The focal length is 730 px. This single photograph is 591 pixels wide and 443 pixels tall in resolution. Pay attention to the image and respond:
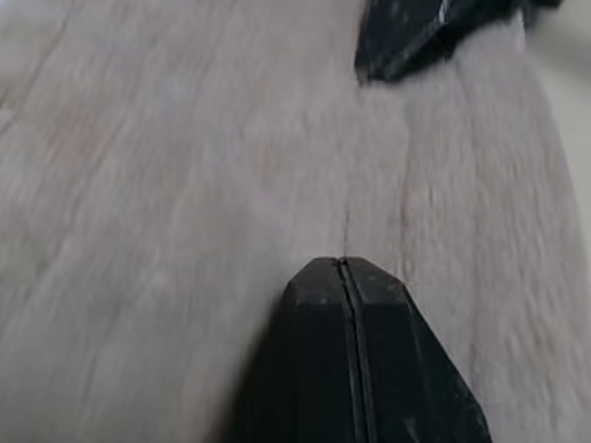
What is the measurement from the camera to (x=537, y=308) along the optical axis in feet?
0.617

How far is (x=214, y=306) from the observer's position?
163 millimetres

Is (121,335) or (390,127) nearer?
(121,335)

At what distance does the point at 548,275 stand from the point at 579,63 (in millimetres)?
70

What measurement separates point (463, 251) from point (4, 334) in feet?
0.375

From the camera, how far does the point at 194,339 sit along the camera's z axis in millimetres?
157

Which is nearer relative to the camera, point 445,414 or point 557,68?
point 445,414

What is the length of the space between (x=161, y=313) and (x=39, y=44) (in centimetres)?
8.7

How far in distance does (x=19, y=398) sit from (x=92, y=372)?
15 mm

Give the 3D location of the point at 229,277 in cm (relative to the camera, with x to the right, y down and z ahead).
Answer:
(-1.6, 1.3, 16.9)

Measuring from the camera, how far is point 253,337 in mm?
161

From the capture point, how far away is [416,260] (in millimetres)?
186

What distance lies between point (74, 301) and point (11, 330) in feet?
0.046

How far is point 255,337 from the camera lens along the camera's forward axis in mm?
161

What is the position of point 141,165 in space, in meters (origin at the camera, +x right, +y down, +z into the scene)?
(-0.039, -0.014, 0.180)

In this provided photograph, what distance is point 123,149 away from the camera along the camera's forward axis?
0.180 m

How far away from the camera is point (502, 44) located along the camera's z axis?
0.208 m

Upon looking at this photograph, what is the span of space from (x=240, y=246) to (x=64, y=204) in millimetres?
43

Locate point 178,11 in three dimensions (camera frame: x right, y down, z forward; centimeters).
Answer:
(-3.6, -6.5, 22.0)

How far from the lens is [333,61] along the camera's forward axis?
0.230m
